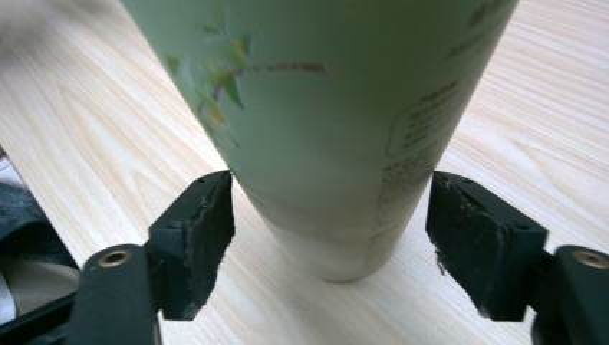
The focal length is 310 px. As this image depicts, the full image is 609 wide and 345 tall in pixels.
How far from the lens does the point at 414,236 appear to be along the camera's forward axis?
19.1cm

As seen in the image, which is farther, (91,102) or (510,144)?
(91,102)

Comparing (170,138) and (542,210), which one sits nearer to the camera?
(542,210)

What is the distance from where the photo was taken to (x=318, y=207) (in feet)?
0.249

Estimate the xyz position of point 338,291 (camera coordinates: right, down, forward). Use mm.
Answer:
(20, 69, 180)

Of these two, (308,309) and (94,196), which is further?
(94,196)

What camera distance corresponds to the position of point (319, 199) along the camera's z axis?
2.82 inches

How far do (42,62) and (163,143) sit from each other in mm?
199

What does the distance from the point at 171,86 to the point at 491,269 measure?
0.285m

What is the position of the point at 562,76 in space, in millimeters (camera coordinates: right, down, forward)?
(198, -73, 237)

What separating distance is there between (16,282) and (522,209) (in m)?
0.350

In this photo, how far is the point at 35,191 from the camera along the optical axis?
0.241 metres

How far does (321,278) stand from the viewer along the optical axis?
182 mm

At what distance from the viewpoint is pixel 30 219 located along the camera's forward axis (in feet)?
0.734

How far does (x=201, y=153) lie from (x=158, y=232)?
0.181 metres

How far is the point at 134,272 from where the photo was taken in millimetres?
61

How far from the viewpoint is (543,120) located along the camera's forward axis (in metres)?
0.221

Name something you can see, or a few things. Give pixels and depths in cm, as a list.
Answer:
- bottle (323, 108): 4.8 cm
